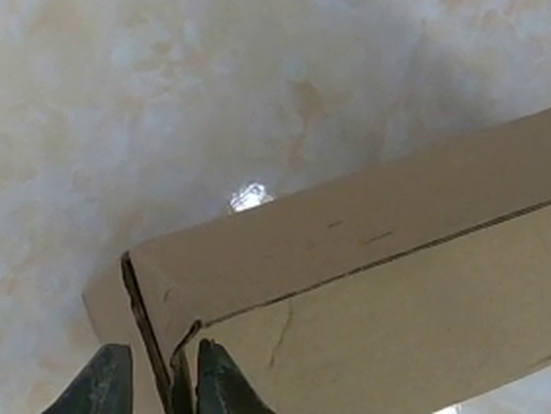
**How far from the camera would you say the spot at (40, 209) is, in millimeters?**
345

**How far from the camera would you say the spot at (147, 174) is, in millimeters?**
363

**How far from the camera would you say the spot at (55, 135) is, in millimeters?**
354

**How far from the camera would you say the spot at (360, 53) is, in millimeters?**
405

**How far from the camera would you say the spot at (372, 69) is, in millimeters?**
406

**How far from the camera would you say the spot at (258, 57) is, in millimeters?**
389

